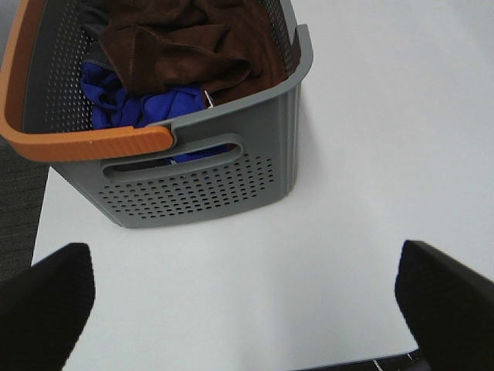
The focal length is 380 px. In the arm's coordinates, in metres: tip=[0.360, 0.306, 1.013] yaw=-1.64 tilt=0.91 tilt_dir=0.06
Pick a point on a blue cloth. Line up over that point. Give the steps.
Blue cloth: at (146, 107)
Going straight down, the gripper lands at: (284, 356)
Error right in the picture ≈ -0.152 m
Error up in the picture ≈ 0.264 m
Picture right, in the arm's axes = (cos(yaw), sin(yaw)) = (cos(-1.64), sin(-1.64)) = (-0.069, -0.998)
Picture up, in the arm's axes = (-sin(yaw), cos(yaw)) = (0.998, -0.069)
Move = error right · picture right + error up · picture up = -0.152 · (-0.069, -0.998) + 0.264 · (0.998, -0.069) = (0.274, 0.133) m
Target = tip + move = (0.360, 0.306) + (0.274, 0.133) = (0.634, 0.439) m
Distance to move = √(0.274² + 0.133²) = 0.305 m
Lined up before moving (within 0.02 m)? 0.305 ≥ 0.02, so no
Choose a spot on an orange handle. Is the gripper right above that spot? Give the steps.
Orange handle: at (86, 143)
Going straight down, the gripper lands at: (284, 356)
Error right in the picture ≈ -0.132 m
Error up in the picture ≈ 0.126 m
Picture right, in the arm's axes = (cos(yaw), sin(yaw)) = (cos(-1.64), sin(-1.64)) = (-0.069, -0.998)
Picture up, in the arm's axes = (-sin(yaw), cos(yaw)) = (0.998, -0.069)
Move = error right · picture right + error up · picture up = -0.132 · (-0.069, -0.998) + 0.126 · (0.998, -0.069) = (0.135, 0.123) m
Target = tip + move = (0.360, 0.306) + (0.135, 0.123) = (0.495, 0.429) m
Distance to move = √(0.135² + 0.123²) = 0.183 m
Lined up (within 0.02 m)? 0.183 ≥ 0.02, so no
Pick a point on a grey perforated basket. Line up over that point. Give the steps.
Grey perforated basket: at (200, 174)
Going straight down, the gripper lands at: (284, 356)
Error right in the picture ≈ -0.067 m
Error up in the picture ≈ 0.142 m
Picture right, in the arm's axes = (cos(yaw), sin(yaw)) = (cos(-1.64), sin(-1.64)) = (-0.069, -0.998)
Picture up, in the arm's axes = (-sin(yaw), cos(yaw)) = (0.998, -0.069)
Move = error right · picture right + error up · picture up = -0.067 · (-0.069, -0.998) + 0.142 · (0.998, -0.069) = (0.146, 0.057) m
Target = tip + move = (0.360, 0.306) + (0.146, 0.057) = (0.506, 0.363) m
Distance to move = √(0.146² + 0.057²) = 0.157 m
Lined up before moving (within 0.02 m)? 0.157 ≥ 0.02, so no
